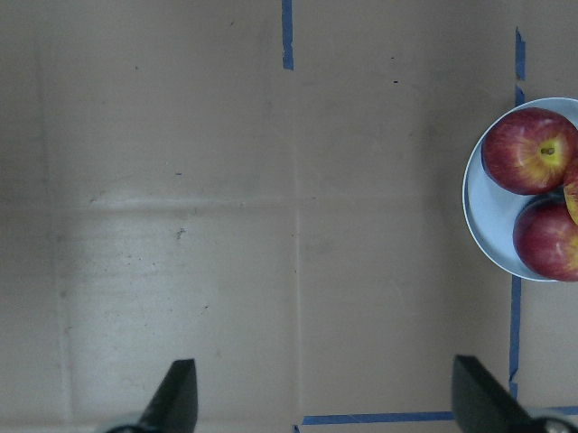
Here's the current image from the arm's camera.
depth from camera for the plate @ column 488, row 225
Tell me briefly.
Somewhere near 42.2 centimeters.
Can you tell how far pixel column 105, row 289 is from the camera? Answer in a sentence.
It's 43.2 centimeters away.
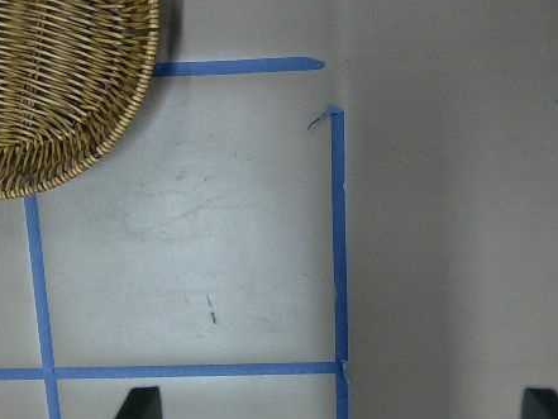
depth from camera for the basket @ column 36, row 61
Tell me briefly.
Somewhere near 42.9 centimeters.
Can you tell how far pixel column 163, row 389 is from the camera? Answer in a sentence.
It's 47.7 centimeters away.
